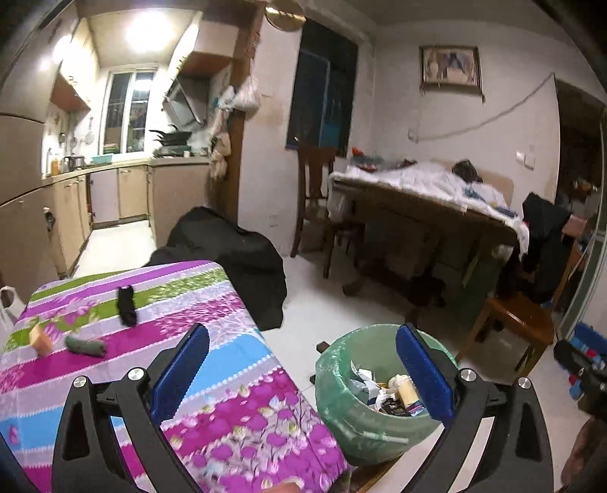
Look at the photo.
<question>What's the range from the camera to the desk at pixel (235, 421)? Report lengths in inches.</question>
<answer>Approximately 8.6 inches.</answer>
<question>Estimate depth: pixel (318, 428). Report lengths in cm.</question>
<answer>Approximately 22.4 centimeters.</answer>
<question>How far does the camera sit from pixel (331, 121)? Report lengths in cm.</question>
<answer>Approximately 191.2 centimeters.</answer>
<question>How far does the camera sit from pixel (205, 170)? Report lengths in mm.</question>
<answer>Approximately 1554 millimeters.</answer>
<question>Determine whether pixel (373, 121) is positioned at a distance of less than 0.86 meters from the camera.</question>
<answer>No.</answer>
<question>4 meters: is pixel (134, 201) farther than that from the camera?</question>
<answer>No.</answer>
